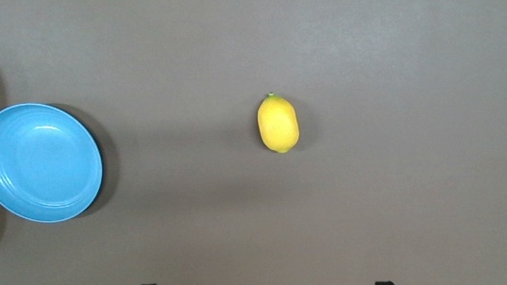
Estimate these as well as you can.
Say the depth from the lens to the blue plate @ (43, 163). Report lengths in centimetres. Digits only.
60.1
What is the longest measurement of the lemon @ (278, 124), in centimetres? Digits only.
9.5
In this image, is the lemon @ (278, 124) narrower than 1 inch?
No
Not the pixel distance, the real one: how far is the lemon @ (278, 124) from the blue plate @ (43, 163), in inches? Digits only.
15.8
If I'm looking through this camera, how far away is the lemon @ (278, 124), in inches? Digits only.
21.4
